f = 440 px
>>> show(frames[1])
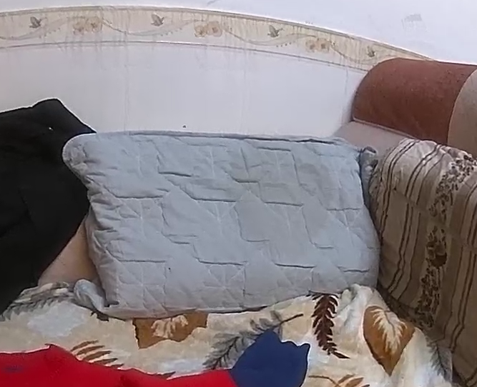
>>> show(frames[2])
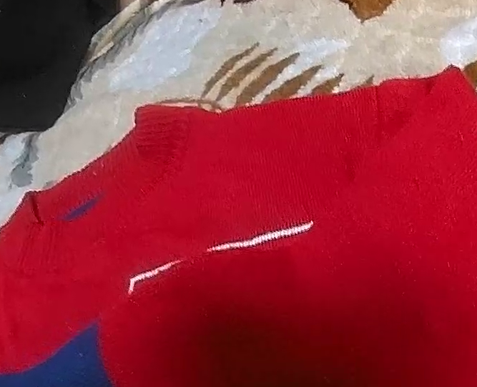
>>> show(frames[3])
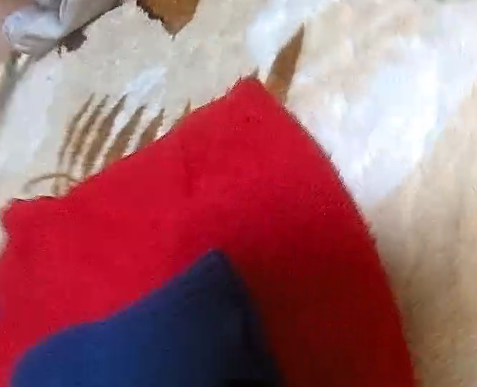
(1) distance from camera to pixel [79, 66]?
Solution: 268 millimetres, roughly.
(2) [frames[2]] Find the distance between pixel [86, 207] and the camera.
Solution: It's 240 millimetres away.
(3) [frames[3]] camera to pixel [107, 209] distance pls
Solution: Roughly 183 millimetres.
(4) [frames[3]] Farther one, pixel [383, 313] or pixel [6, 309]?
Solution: Pixel [6, 309], it's more distant.
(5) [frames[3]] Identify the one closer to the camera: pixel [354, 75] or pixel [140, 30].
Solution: Pixel [354, 75] is nearer the lens.
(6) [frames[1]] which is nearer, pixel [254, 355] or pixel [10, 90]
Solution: That would be pixel [254, 355].
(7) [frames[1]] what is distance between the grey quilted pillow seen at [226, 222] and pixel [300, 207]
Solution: roughly 161 millimetres
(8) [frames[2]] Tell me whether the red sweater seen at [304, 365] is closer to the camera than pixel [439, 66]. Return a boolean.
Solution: True
